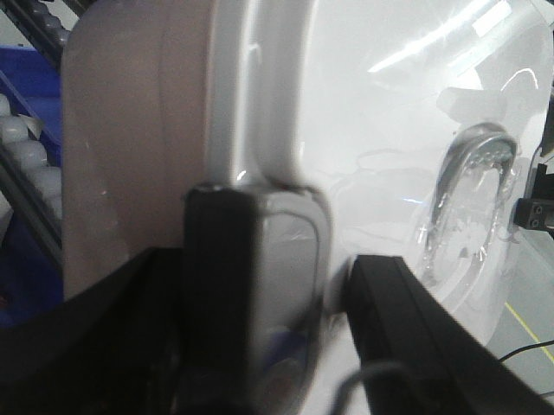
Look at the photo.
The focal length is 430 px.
Depth estimate for the bin at column 363, row 130, please. Tell me briefly.
The bin at column 363, row 130 sits about 115 mm away.
Depth estimate for point column 351, row 345, please. Tell me briefly.
Point column 351, row 345 sits about 138 mm away.
Depth estimate for point column 452, row 92, please. Tell me briefly.
Point column 452, row 92 sits about 144 mm away.
Depth estimate for point column 295, row 300, please. Tell me briefly.
Point column 295, row 300 sits about 99 mm away.
Depth estimate for point column 376, row 182, please. Tell me briefly.
Point column 376, row 182 sits about 127 mm away.
Depth estimate for point column 291, row 376, please. Tell me briefly.
Point column 291, row 376 sits about 111 mm away.
What's the camera depth reading for point column 161, row 300? Tell me briefly.
I'd say 88 mm.
